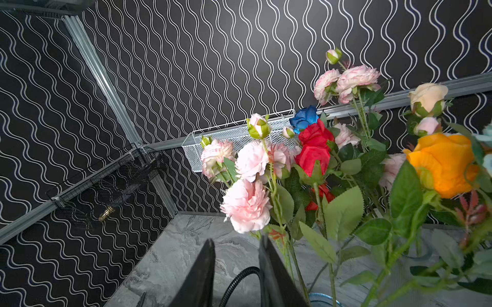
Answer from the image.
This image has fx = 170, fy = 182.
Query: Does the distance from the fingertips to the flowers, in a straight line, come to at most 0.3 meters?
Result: Yes.
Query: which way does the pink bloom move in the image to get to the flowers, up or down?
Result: Up.
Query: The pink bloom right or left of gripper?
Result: Right.
